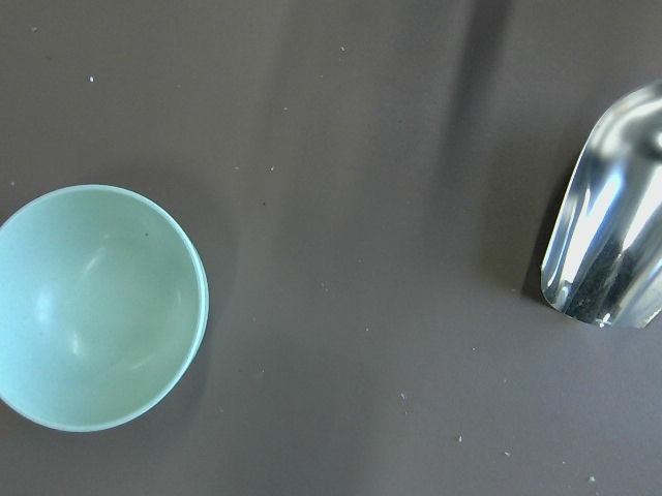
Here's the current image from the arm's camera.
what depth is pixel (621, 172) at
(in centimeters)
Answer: 27.9 centimeters.
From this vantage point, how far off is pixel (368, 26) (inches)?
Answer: 12.8 inches.
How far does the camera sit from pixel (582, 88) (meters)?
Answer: 0.310 meters.
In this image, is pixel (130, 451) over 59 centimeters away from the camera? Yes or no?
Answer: No.
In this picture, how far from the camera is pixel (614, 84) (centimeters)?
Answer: 30.9 centimeters.
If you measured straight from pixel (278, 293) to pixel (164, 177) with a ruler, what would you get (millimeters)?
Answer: 112 millimeters.
